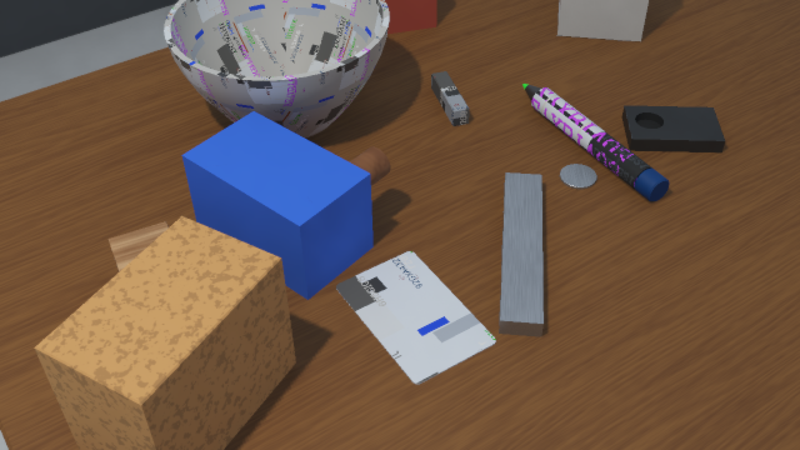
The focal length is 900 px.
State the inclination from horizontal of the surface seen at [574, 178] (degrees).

1

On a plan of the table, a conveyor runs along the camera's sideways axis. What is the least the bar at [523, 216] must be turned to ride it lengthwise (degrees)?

84

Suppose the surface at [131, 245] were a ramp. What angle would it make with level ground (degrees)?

0

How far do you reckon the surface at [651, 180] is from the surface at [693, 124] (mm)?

80

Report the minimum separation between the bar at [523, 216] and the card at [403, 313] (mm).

4

